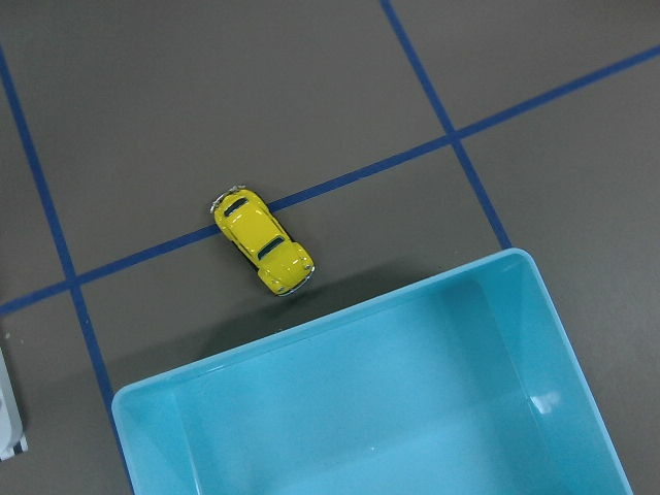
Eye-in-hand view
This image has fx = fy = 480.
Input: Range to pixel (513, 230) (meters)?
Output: 0.460m.
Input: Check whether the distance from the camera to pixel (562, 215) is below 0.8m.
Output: Yes.
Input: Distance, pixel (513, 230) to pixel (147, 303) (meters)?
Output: 0.355m.
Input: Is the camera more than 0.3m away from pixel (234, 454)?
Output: Yes.
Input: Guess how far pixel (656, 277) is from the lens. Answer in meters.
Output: 0.451m.
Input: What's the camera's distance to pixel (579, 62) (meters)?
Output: 0.491m.
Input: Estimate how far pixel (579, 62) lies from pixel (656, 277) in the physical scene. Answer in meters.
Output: 0.230m.
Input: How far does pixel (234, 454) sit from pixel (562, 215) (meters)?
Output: 0.380m.
